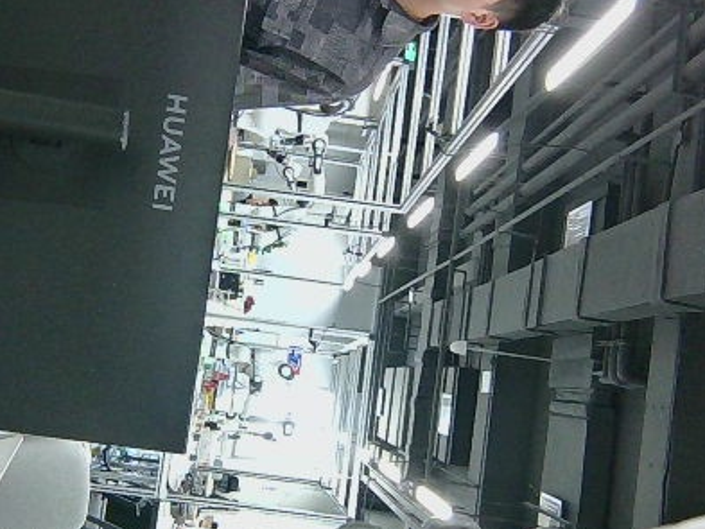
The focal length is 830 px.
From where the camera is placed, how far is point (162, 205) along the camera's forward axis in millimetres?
724

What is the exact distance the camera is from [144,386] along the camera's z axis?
71.0 cm

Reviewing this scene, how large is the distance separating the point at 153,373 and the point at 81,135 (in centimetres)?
21.0

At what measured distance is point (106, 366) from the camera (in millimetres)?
710

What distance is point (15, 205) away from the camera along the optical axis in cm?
72.0

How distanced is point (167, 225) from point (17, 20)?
0.23 m

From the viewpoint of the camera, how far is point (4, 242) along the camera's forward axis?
716 mm

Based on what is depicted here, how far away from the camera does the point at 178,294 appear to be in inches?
28.27

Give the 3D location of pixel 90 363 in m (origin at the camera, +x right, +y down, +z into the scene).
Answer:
(-0.229, 0.086, 0.709)

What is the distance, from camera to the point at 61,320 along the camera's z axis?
0.71m

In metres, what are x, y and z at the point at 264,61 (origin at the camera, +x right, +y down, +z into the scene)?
(-0.146, -0.333, 1.396)

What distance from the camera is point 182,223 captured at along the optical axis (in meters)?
0.72

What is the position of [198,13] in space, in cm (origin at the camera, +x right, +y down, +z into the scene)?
(-13.6, -22.0, 74.4)

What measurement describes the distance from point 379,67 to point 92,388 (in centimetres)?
90.8

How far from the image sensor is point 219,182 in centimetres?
73.2

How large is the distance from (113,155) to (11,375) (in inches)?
8.44
